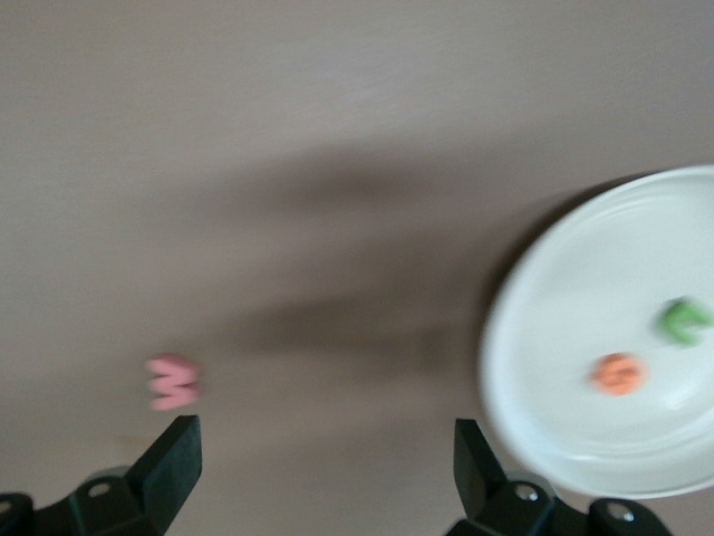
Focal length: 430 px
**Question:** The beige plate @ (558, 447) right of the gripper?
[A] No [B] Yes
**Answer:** [B]

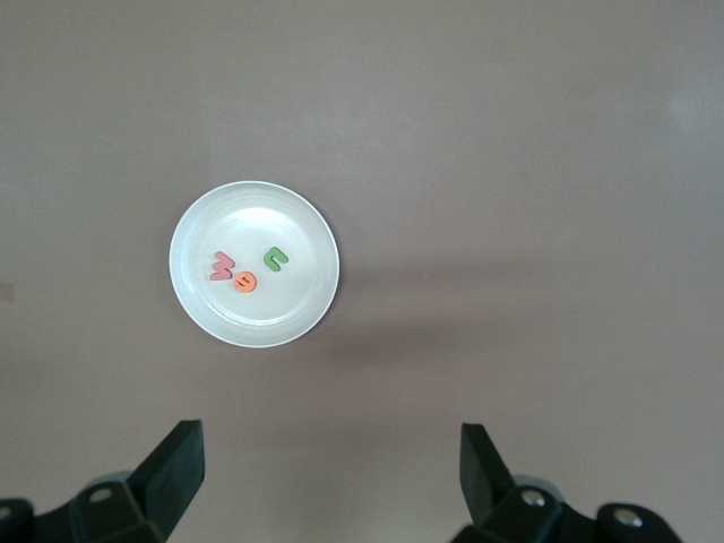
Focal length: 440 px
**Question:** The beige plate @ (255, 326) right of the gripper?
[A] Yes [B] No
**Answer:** [B]

